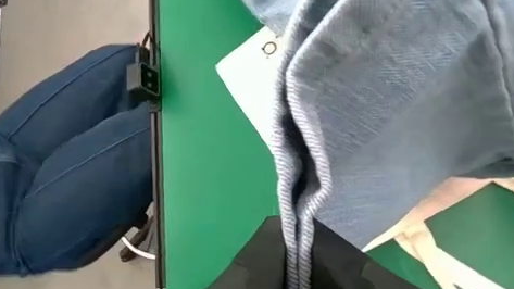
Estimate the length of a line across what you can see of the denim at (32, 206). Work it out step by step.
True span: about 39.5 cm
Endpoints: (28, 91), (35, 272)
Span in the image = sqrt((35 - 28)^2 + (272 - 91)^2) = 181 px
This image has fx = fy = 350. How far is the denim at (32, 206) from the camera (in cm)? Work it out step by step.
Distance from the camera = focal length * true span / span in the image = 350 * 39.5 / 181 = 76.4 cm
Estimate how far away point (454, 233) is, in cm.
39.4
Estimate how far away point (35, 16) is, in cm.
203.7
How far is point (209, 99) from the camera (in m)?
0.53
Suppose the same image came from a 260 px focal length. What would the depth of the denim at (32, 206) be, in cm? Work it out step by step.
Distance from the camera = focal length * true span / span in the image = 260 * 39.5 / 181 = 56.7 cm
